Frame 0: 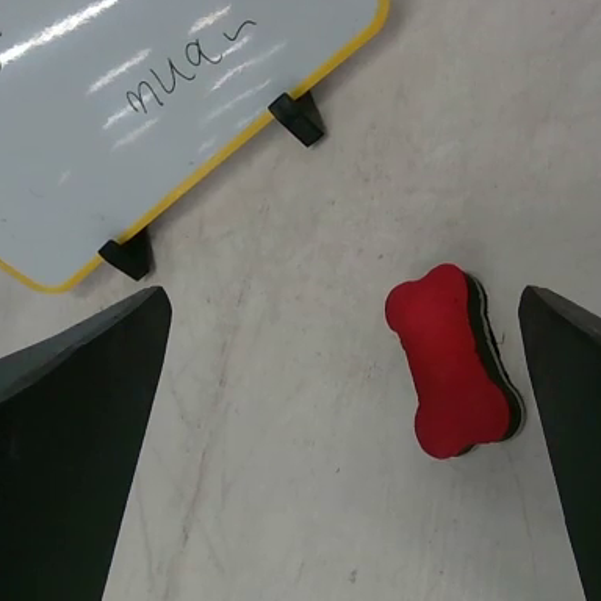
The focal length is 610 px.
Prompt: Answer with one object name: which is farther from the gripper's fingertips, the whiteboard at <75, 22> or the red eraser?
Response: whiteboard

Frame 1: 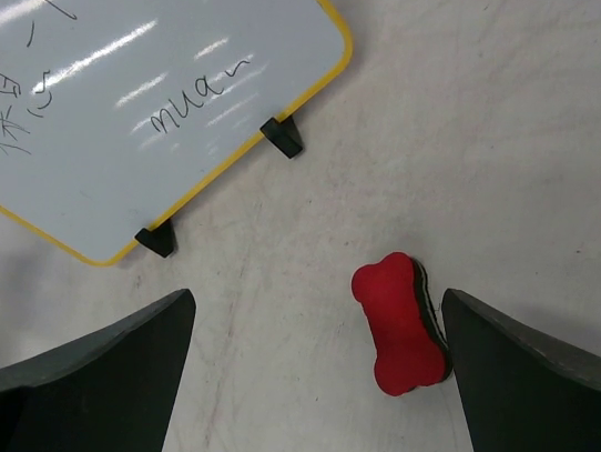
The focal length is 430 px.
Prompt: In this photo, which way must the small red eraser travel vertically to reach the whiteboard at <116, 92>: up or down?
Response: up

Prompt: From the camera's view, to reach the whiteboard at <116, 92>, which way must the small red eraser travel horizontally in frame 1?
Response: left

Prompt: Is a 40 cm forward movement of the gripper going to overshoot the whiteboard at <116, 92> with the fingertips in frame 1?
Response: Yes.

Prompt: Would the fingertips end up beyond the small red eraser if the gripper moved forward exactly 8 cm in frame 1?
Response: Yes.

